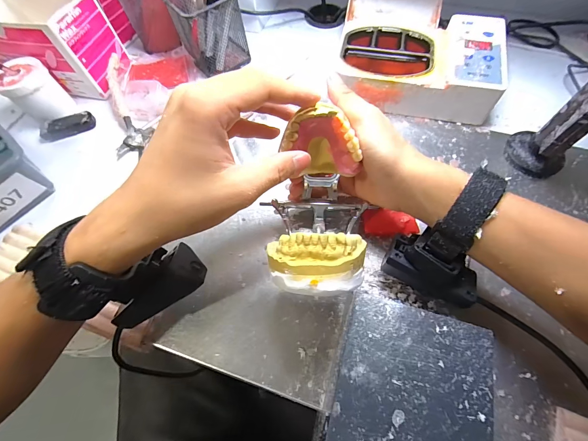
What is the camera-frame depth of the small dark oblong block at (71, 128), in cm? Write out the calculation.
Edge pixels: (39, 134), (95, 119)
Actual size parallel to the image plane ≈ 7.3 cm
Size in the image = √((95 − 39)² + (134 − 119)²) = 58 px
Focal length ≈ 290 px
Depth = focal length × actual size / size in the image = 290 × 7.3 / 58 = 36.5 cm
